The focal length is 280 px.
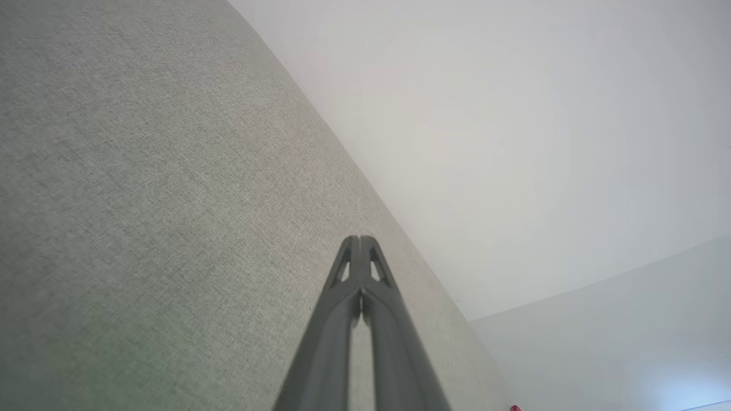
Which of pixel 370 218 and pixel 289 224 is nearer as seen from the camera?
pixel 289 224

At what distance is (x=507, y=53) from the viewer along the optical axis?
466mm

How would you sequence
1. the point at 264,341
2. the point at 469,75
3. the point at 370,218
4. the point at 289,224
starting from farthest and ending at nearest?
the point at 469,75
the point at 370,218
the point at 289,224
the point at 264,341

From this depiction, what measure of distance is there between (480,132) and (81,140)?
550 millimetres

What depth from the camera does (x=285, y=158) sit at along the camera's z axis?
290mm

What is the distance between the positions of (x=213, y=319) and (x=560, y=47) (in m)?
0.574

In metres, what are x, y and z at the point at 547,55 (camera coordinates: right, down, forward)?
(0.296, -0.230, 0.444)

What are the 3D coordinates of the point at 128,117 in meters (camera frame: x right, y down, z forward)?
(-0.152, -0.051, 0.175)

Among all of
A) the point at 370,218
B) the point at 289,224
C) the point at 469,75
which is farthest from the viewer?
the point at 469,75

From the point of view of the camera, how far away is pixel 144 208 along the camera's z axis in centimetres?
16.0

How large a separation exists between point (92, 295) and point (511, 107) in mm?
587

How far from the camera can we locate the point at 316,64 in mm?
542

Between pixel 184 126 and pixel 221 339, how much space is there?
0.153 meters

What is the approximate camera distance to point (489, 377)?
47.1 cm

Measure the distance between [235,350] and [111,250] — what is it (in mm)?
88

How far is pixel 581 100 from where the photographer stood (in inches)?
18.58

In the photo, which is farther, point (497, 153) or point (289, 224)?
point (497, 153)

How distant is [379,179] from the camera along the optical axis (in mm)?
649

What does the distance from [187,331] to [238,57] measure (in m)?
0.293

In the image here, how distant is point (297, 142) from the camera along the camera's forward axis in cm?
32.5

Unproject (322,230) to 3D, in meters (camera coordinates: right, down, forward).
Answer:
(-0.042, 0.034, 0.278)

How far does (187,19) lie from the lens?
0.280 m

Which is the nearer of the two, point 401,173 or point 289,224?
point 289,224
